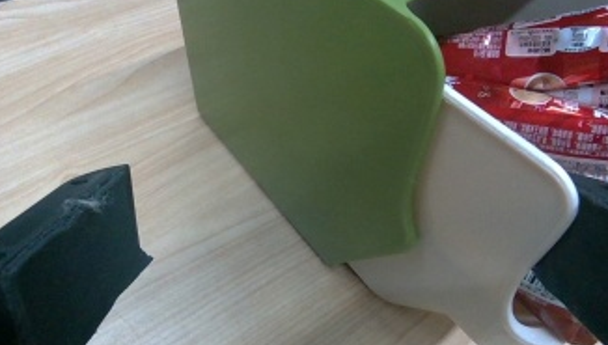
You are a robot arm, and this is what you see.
the point at [319, 142] distance from lens = 136 mm.
the point at [34, 193]/the point at [401, 248] farther from lens = The point at [34, 193].
the point at [165, 228] or the point at [2, 122] in front = The point at [165, 228].
line length the point at [2, 122] to the point at [401, 248] = 230 mm.
sensor-to-point at [262, 187] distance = 208 mm.
the point at [299, 21] observed depth = 114 mm.
line length the point at [262, 187] to the point at [165, 228] = 51 mm.
